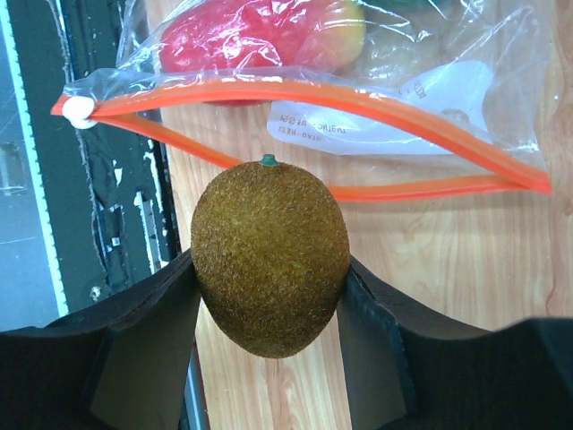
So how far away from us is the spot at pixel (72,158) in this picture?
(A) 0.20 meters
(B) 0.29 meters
(B) 0.29 meters
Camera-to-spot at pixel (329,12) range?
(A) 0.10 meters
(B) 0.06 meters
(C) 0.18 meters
(C) 0.18 meters
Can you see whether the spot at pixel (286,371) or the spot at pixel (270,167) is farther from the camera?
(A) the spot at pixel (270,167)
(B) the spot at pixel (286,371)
(B) the spot at pixel (286,371)
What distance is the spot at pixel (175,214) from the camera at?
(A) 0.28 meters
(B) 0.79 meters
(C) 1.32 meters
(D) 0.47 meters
(A) 0.28 meters
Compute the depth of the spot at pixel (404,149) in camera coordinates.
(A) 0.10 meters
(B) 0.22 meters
(B) 0.22 meters
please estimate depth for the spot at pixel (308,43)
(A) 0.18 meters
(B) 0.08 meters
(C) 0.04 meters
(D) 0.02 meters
(A) 0.18 meters
